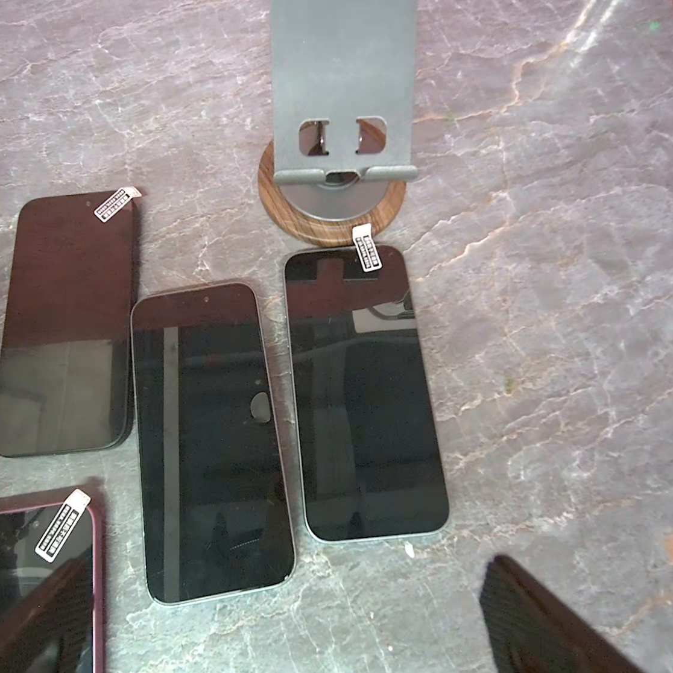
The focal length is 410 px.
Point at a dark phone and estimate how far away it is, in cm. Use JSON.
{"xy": [218, 529], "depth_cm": 19.4}
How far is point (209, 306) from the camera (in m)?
0.229
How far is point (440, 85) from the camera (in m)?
0.291
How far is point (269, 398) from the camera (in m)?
0.214
